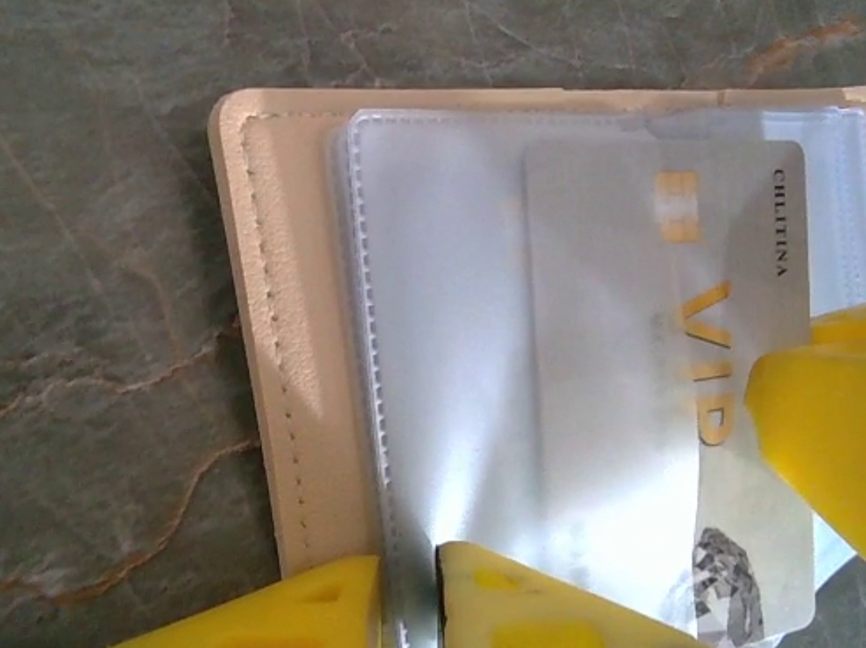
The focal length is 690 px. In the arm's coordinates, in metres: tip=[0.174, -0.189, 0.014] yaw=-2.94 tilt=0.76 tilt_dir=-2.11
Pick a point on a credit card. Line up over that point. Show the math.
Credit card: pixel (638, 381)
Spot straight below the gripper: (409, 584)
Offset right in the picture ≈ 0.040 m
Offset up in the picture ≈ 0.027 m
Picture right, in the arm's axes = (cos(yaw), sin(yaw)) = (cos(-2.94), sin(-2.94)) = (-0.980, -0.200)
Picture up, in the arm's axes = (-sin(yaw), cos(yaw)) = (0.200, -0.980)
Move = offset right × picture right + offset up × picture up = 0.040 × (-0.980, -0.200) + 0.027 × (0.200, -0.980) = (-0.034, -0.034) m
New position = tip + move = (0.174, -0.189) + (-0.034, -0.034) = (0.140, -0.223) m
Length of the move = √((-0.034)² + (-0.034)²) = 0.048 m
Lined up to begin with (within 0.02 m)? 0.048 ≥ 0.02, so no
